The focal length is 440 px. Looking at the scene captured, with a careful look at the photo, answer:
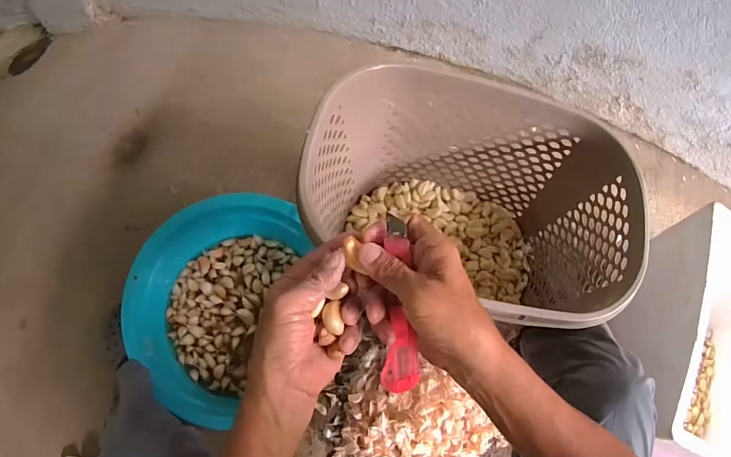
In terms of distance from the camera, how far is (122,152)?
1.024m

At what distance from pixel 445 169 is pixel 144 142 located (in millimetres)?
765

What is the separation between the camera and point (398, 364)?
1.212 ft

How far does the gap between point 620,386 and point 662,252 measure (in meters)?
0.465

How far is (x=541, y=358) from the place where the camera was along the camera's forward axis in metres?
0.569

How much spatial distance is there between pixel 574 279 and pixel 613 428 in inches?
13.64

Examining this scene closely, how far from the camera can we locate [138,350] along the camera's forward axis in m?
0.681

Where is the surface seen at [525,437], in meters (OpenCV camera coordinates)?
(0.133, 0.165, 0.310)

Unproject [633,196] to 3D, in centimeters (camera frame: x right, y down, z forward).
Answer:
(37.3, -6.0, 53.0)

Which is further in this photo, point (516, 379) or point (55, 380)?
point (55, 380)

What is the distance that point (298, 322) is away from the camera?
0.342 meters

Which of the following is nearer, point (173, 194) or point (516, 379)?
point (516, 379)

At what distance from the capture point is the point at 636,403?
0.345 m

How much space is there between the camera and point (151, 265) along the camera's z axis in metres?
0.715

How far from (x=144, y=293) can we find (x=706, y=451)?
95.7cm

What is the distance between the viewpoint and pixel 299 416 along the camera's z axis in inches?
13.45

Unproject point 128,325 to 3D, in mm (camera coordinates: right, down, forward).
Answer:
(-429, 160, 690)

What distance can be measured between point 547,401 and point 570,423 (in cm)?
3.0

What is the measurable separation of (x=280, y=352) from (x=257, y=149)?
741 millimetres

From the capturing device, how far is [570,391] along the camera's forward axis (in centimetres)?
38.5
